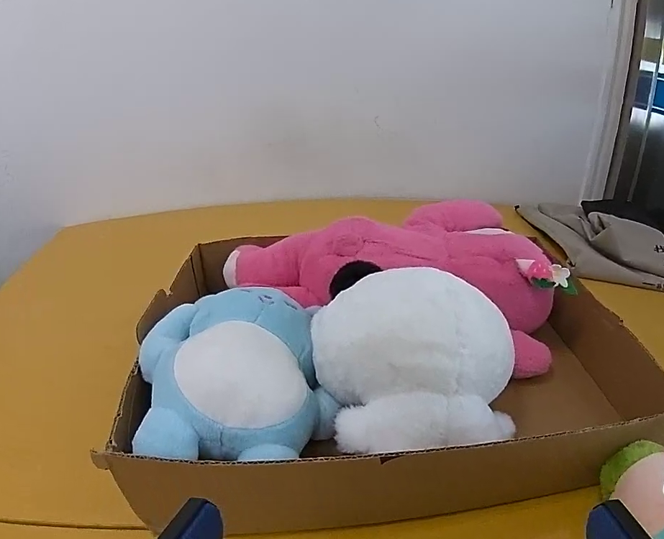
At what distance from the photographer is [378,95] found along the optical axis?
0.912 m

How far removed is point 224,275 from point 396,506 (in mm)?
333

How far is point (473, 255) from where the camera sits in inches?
17.47

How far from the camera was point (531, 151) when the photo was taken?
3.227 ft

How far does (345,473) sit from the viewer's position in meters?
0.239

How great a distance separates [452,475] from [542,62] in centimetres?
98.4

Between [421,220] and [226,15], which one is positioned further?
[226,15]

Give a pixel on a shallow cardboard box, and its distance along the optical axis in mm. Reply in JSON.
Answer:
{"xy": [339, 489], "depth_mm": 246}

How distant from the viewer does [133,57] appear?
81.7cm

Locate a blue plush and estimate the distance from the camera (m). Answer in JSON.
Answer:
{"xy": [224, 381], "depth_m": 0.285}

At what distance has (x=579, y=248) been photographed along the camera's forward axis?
0.697m

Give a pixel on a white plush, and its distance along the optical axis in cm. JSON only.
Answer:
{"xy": [411, 352], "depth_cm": 28.9}

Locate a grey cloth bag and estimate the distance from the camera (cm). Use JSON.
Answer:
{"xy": [620, 244], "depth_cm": 68.5}

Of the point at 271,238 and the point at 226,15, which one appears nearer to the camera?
the point at 271,238

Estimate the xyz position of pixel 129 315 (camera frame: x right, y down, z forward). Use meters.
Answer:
(-0.276, 0.048, 0.556)

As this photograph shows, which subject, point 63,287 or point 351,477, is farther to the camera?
point 63,287

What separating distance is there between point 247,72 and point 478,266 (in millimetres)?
690

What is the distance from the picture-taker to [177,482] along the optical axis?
23.4cm

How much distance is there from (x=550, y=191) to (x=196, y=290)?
0.912 meters

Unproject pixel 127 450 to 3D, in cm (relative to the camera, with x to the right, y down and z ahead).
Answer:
(-14.4, 11.3, 26.1)

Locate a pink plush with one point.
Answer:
(411, 259)

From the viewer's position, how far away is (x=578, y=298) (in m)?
0.454
